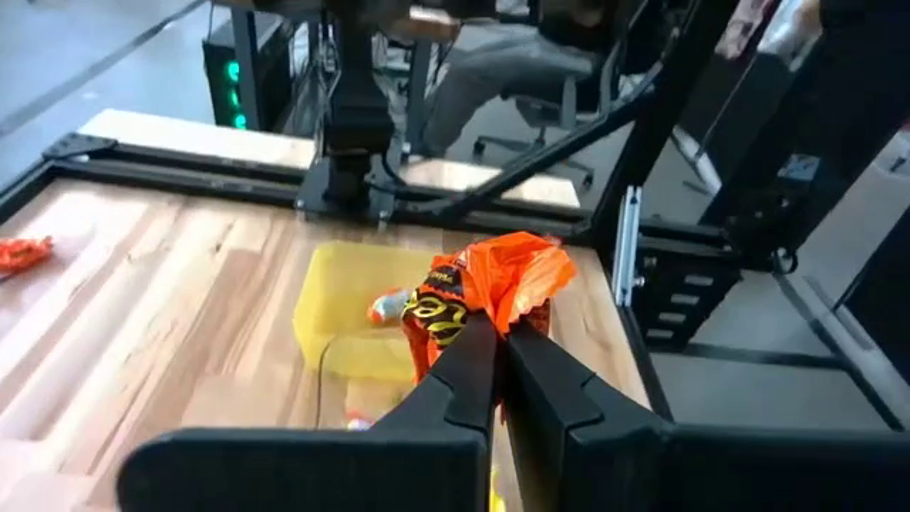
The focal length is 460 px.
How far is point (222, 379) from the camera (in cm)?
42.6
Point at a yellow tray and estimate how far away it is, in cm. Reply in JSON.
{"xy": [356, 270], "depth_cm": 49.9}
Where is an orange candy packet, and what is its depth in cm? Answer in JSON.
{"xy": [501, 278], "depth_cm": 10.8}
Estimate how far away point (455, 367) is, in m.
0.077
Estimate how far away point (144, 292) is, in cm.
48.2
